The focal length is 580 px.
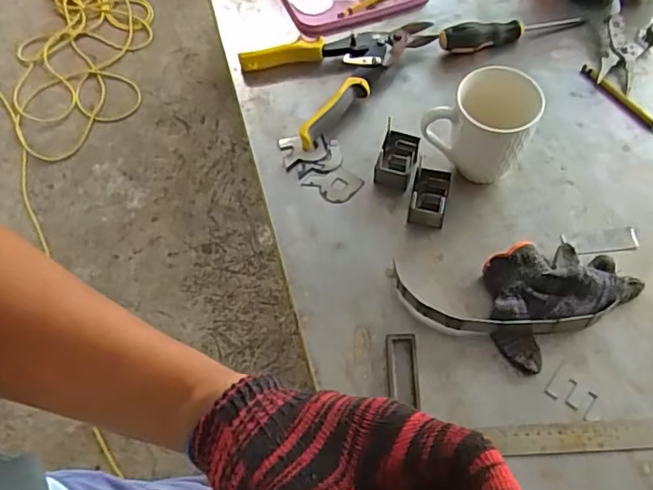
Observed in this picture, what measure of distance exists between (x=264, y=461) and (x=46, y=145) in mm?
1631

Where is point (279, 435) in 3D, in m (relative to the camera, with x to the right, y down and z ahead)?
(-0.020, 0.083, 0.257)

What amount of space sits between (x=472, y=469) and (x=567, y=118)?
0.550 meters

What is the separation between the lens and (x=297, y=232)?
612 millimetres

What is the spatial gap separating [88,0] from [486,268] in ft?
5.741

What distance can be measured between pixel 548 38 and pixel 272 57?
1.161 ft

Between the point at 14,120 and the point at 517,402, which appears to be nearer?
the point at 517,402

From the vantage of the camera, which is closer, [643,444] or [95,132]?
[643,444]

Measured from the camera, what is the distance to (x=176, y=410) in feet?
0.959

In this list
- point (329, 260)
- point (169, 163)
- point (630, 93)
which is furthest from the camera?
point (169, 163)

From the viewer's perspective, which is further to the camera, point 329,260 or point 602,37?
point 602,37

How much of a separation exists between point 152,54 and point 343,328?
4.957 ft

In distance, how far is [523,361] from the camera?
52.8 centimetres

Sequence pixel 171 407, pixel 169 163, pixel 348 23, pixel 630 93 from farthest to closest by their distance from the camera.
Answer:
1. pixel 169 163
2. pixel 348 23
3. pixel 630 93
4. pixel 171 407

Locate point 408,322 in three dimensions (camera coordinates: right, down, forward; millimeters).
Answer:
(80, 76, 561)

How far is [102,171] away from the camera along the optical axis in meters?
1.598

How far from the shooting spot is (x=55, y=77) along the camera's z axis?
1.762m

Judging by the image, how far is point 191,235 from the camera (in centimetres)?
150.2

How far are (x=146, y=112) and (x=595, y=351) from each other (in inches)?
58.23

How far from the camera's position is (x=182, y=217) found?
5.046 feet

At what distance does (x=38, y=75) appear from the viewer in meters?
1.770

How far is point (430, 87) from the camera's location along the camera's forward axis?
706mm

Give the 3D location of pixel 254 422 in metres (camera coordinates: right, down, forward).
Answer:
(-0.032, 0.080, 0.265)
